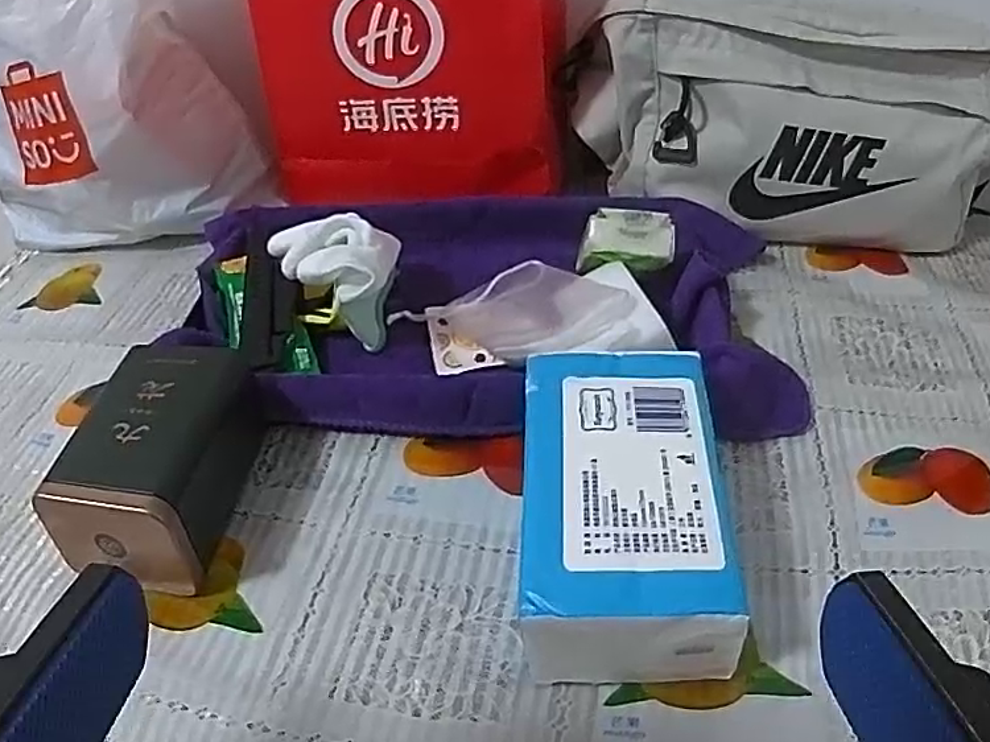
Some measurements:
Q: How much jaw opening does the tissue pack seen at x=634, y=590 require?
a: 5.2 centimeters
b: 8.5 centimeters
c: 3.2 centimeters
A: b
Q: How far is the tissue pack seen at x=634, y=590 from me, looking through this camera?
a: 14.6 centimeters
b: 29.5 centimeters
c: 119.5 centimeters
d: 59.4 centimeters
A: b
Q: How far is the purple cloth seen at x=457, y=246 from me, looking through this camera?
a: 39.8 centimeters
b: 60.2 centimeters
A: b
